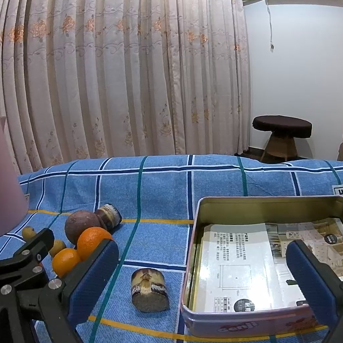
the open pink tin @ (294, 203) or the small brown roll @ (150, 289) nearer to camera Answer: the small brown roll
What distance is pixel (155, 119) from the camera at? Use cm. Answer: 131.3 centimeters
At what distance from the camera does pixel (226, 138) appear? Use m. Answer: 2.040 meters
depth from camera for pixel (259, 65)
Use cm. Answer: 202.1 centimeters
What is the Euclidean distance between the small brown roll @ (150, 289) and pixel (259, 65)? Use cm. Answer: 254.0 centimeters
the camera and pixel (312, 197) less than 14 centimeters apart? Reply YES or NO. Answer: NO
